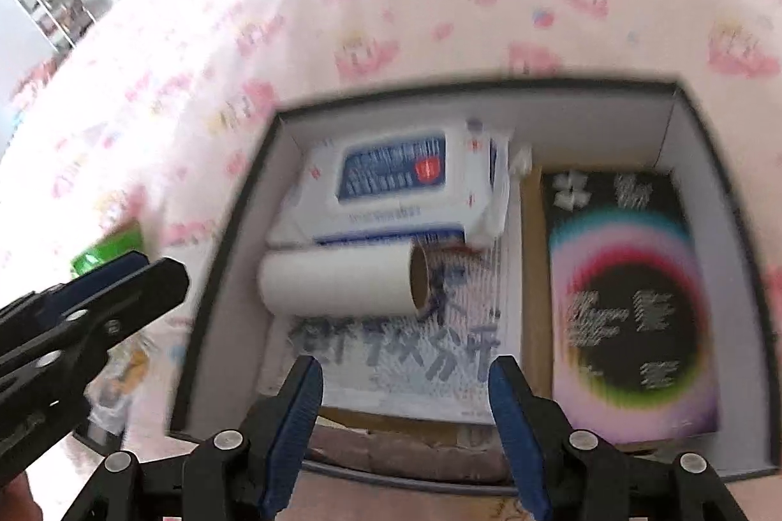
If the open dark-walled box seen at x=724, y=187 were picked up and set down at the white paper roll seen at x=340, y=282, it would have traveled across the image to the left.
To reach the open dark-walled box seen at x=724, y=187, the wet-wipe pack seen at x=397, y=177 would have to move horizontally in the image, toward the right.
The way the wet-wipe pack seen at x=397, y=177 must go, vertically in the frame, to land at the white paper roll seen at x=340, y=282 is down.
